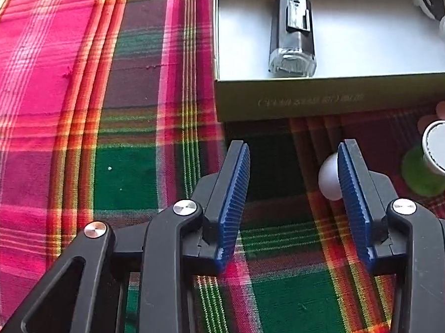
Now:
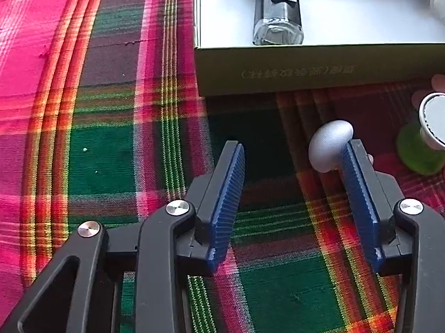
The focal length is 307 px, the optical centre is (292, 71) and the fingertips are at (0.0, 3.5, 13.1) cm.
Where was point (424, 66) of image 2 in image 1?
[430, 92]
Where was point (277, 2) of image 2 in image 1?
[291, 32]
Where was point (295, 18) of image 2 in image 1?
[308, 47]
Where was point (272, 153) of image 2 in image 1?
[283, 173]
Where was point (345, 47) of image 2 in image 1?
[356, 79]
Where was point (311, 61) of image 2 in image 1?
[323, 91]
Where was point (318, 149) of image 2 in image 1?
[328, 174]
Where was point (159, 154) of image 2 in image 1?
[180, 174]
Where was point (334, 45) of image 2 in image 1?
[345, 77]
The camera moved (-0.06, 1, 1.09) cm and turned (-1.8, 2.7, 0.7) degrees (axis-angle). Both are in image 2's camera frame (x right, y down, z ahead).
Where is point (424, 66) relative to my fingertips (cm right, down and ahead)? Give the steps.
Same point in image 1: (430, 92)
Lens distortion: too large to triangulate
Estimated depth: about 17.2 cm
Right of the camera: about 7.9 cm
Down from the camera: about -0.3 cm
From the fingertips = (right, down, depth) - fingertips = (7.9, -0.3, 17.2) - (0.0, 3.5, 13.1) = (7.9, -3.8, 4.1) cm
Between the fingers? no
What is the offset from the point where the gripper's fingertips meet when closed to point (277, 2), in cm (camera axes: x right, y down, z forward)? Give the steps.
Same point in image 1: (291, 32)
Lens distortion: small
Without the rotation = (291, 32) rotated by (1.8, -2.7, -0.7) degrees = (276, 22)
Disparity in y = 22 - 2 = 20 px
Pixels from centre = 22 - 71 = -49 px
Depth = (focal length * move down - pixels from centre * move ahead) / disparity = (307 * 1 - (-49) * 1.09) / 20 = (307 - (-53.41)) / 20 = 360.41 / 20 = 18.0 cm
Right of the camera = (x - centre x) * depth / focal length = (277 - 292) * 18.0 / 307 = -0.9 cm
Down from the camera = (y - centre y) * depth / focal length = (2 - 71) * 18.0 / 307 = -4.0 cm
From the fingertips = (right, down, depth) - fingertips = (-0.9, -4.0, 18.0) - (0.0, 3.5, 13.1) = (-0.9, -7.5, 4.9) cm
Between the fingers? no
